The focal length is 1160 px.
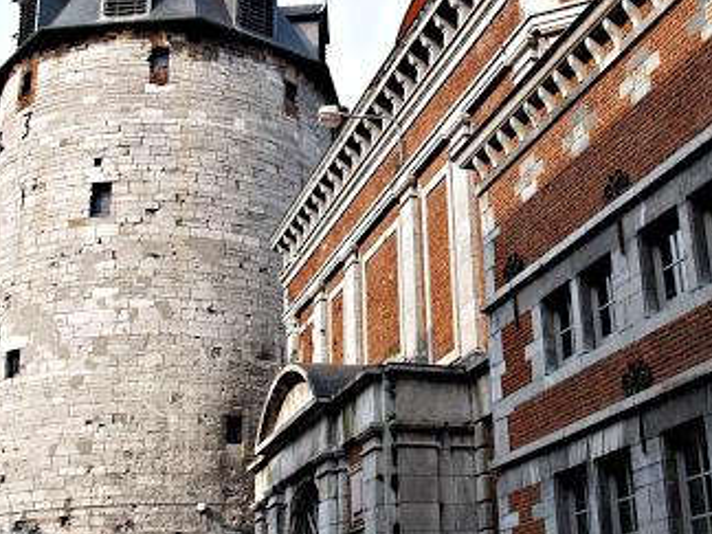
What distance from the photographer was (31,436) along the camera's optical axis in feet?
103

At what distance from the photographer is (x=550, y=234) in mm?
13087

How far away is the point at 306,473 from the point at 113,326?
45.2ft

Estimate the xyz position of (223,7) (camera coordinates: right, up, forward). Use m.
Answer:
(-4.06, 7.97, 35.92)

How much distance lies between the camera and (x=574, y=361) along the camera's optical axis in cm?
1226

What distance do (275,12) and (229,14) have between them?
1.72 metres

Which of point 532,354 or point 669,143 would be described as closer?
point 669,143

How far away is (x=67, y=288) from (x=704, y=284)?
2448 centimetres

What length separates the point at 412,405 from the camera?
16.1 m

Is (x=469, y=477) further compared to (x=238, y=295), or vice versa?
(x=238, y=295)

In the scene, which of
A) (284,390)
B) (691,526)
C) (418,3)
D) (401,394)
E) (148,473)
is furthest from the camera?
(148,473)

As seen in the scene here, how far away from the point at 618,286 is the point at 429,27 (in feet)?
30.4

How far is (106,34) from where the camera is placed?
34672 millimetres

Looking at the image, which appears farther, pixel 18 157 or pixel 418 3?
pixel 18 157

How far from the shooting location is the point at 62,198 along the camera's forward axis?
33.1m

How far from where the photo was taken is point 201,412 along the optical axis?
31.5 metres

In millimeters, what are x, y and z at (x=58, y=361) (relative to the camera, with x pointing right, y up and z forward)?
(-7832, -2484, 31523)

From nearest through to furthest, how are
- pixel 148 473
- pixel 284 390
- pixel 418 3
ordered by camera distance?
1. pixel 284 390
2. pixel 418 3
3. pixel 148 473

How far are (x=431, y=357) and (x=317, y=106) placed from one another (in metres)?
19.6

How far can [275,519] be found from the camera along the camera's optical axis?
20.8 metres

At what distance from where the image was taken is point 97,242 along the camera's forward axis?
1273 inches

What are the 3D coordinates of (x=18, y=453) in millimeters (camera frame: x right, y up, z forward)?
(-8768, -4865, 31302)

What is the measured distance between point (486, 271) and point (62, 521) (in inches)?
756
